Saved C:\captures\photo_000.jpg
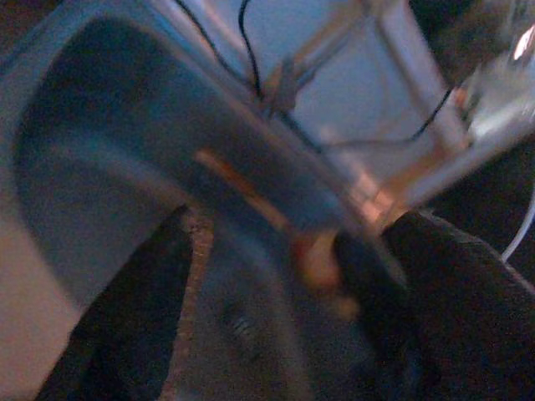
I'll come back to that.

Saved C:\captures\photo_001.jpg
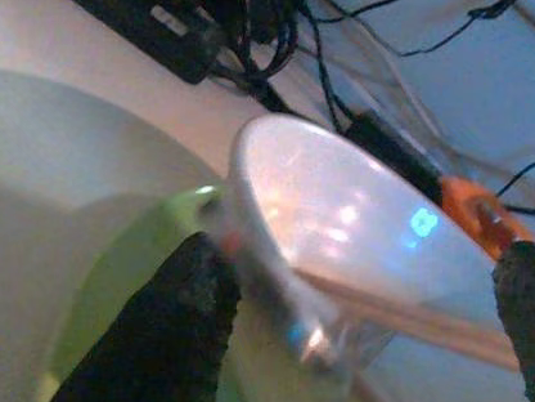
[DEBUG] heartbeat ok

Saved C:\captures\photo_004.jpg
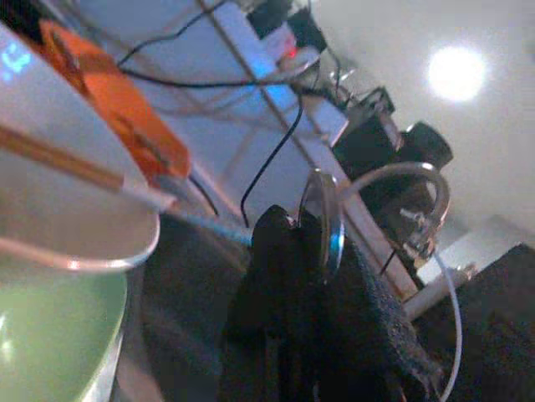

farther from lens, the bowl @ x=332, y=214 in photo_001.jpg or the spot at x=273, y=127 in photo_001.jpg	bowl @ x=332, y=214 in photo_001.jpg
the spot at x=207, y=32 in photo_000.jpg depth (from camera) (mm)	427
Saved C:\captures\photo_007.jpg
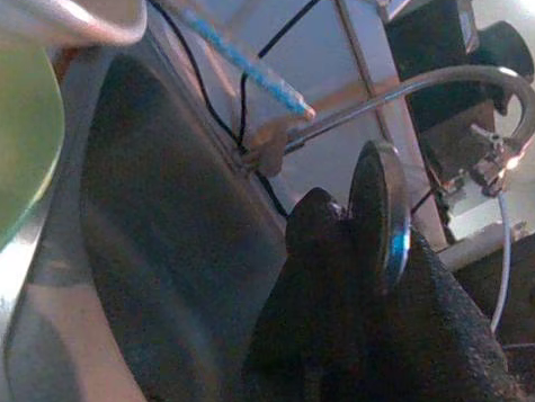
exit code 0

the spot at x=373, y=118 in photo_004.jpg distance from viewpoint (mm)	694
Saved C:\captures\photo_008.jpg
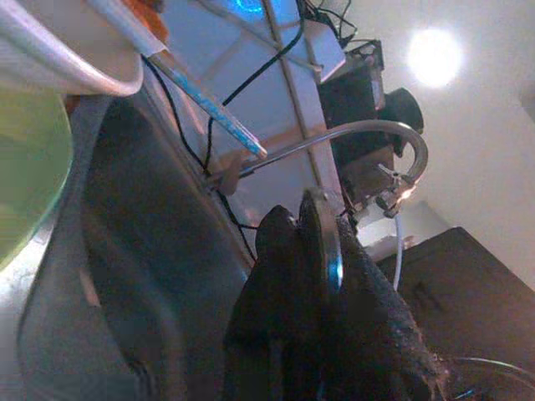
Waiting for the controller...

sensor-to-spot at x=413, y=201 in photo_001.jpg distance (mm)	212
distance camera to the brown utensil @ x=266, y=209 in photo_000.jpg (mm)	524
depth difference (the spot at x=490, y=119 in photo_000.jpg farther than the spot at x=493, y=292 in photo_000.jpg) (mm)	483
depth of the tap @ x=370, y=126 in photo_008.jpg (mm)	530
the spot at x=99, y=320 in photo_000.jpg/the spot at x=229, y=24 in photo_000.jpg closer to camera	spot at x=99, y=320 in photo_000.jpg
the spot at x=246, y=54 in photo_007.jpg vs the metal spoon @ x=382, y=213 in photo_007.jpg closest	metal spoon @ x=382, y=213 in photo_007.jpg
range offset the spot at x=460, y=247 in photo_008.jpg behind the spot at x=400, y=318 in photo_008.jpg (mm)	595
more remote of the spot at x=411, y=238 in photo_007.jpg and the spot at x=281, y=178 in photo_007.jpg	spot at x=281, y=178 in photo_007.jpg
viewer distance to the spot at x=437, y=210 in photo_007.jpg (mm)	713
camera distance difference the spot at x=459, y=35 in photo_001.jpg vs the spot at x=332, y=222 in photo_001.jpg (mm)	307
